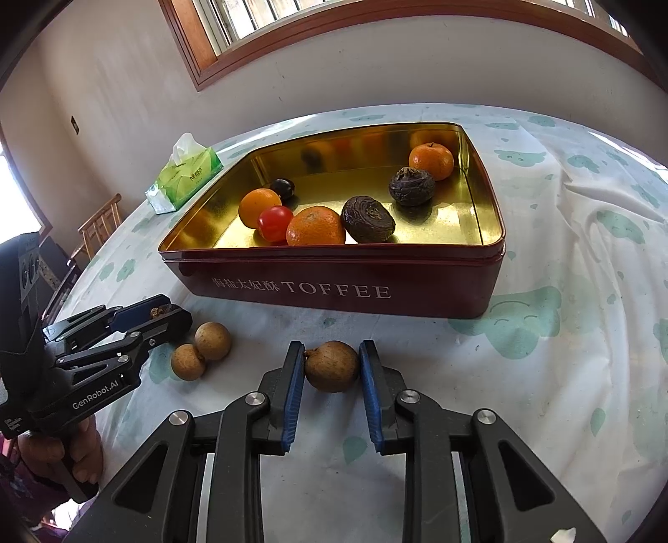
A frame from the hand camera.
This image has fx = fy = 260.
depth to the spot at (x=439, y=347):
0.12m
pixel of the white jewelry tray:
No white jewelry tray visible
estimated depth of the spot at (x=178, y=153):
0.34m
